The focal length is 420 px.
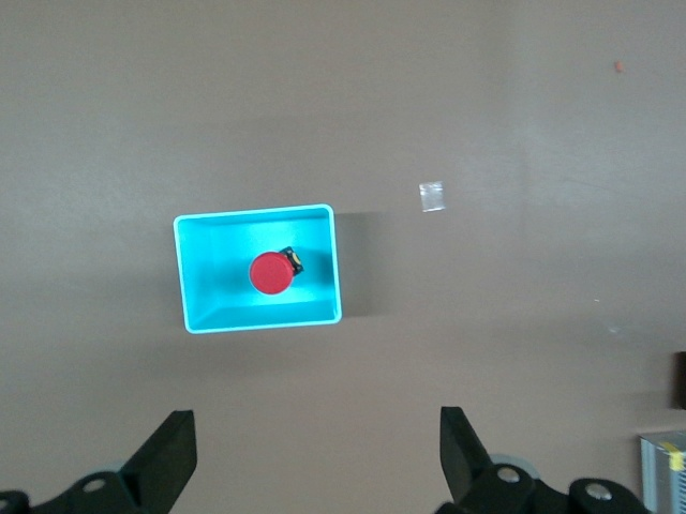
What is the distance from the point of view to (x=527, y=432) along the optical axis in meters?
0.457

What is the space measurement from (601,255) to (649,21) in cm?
23.9

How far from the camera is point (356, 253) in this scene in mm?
442

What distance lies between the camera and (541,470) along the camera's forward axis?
18.13 inches

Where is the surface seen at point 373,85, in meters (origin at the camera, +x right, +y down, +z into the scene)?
(0.028, -0.182, 0.426)

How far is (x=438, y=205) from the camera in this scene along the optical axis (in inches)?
17.17

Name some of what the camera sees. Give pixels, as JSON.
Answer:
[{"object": "cyan tray", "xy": [327, 268]}]

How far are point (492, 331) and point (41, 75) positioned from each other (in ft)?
1.790

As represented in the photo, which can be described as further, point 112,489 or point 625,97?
point 625,97

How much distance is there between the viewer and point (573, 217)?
43.6cm

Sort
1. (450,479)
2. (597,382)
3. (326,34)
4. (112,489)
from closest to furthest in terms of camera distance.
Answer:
1. (112,489)
2. (450,479)
3. (326,34)
4. (597,382)

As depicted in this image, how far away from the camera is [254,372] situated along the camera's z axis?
1.489 ft

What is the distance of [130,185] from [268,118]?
6.43 inches

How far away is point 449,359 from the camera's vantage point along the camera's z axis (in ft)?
1.478

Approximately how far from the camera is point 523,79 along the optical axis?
0.424 m

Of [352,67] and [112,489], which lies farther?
[352,67]

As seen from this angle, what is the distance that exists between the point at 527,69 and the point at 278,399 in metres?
0.438

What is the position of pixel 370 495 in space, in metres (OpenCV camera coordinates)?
(0.027, 0.263, 0.465)
